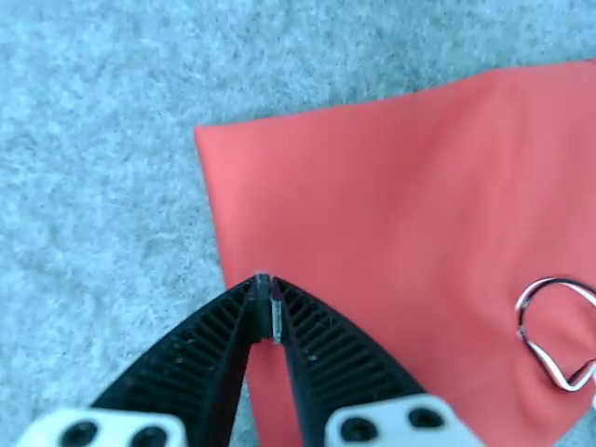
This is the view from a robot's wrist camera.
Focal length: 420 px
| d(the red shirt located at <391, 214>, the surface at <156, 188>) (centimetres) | 8.8 |
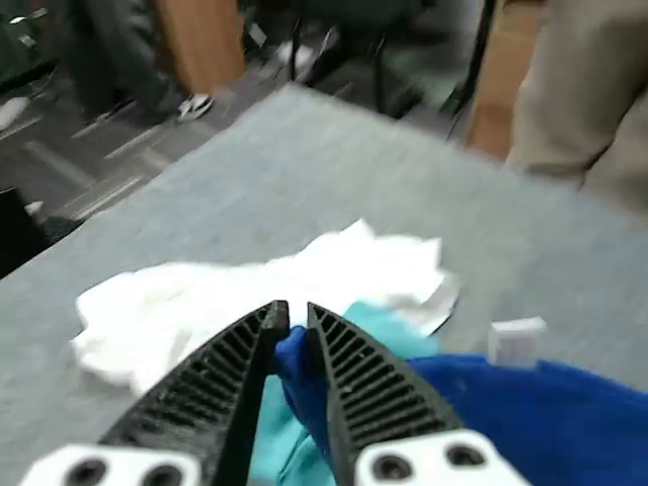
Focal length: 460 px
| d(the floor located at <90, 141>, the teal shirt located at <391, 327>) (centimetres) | 186.7 |
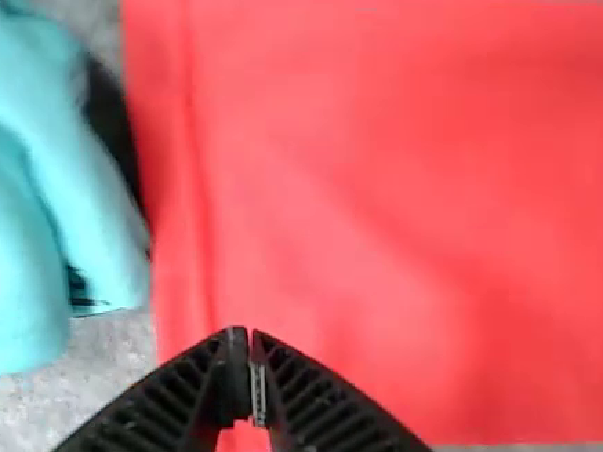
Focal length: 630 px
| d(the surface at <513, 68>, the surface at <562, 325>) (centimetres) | 9.3 |
